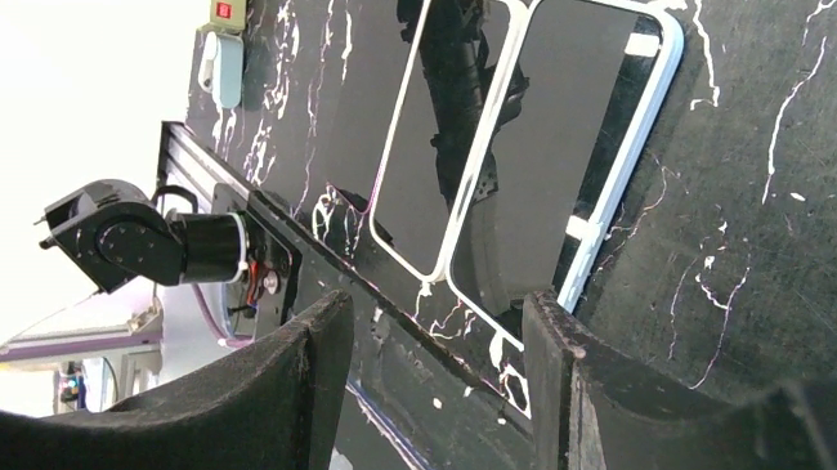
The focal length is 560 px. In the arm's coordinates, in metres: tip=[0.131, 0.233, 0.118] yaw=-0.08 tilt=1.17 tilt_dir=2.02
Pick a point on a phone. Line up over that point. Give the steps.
Phone: pixel (469, 22)
Where the gripper would land: (649, 288)
Offset right in the picture ≈ -0.088 m
Offset up in the picture ≈ 0.131 m
Picture right, in the arm's axes = (cos(yaw), sin(yaw)) = (cos(-0.08), sin(-0.08)) = (0.997, -0.080)
Picture up, in the arm's axes = (-sin(yaw), cos(yaw)) = (0.080, 0.997)
Move = offset right * picture right + offset up * picture up = -0.088 * (0.997, -0.080) + 0.131 * (0.080, 0.997) = (-0.077, 0.138) m
Target = tip + move = (0.131, 0.233) + (-0.077, 0.138) = (0.054, 0.371) m
Length of the move = sqrt((-0.077)^2 + 0.138^2) = 0.158 m
Lined up before the move (within 0.02 m)? 0.158 >= 0.02, so no
